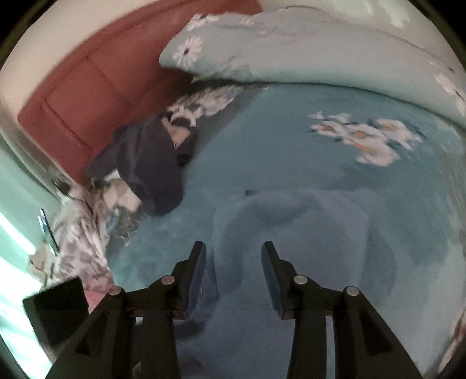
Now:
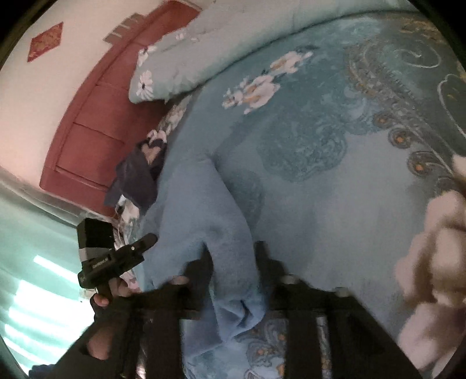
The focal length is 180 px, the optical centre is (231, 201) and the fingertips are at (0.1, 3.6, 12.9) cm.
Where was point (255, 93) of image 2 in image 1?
[368, 144]
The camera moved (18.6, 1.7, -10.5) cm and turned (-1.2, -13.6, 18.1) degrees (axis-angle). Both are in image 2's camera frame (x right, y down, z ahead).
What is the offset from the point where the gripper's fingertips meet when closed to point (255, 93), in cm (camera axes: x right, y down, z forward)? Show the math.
In image 1: (368, 144)
Lens distortion: too large to triangulate
Estimated depth ≈ 26.7 cm
Right of the camera ≈ 4.2 cm
Down from the camera ≈ -18.6 cm
Offset = (right, down, depth) − fingertips = (4.2, -18.6, 26.7) − (0.1, 3.6, 12.9) = (4.1, -22.2, 13.8) cm
Between the fingers? no
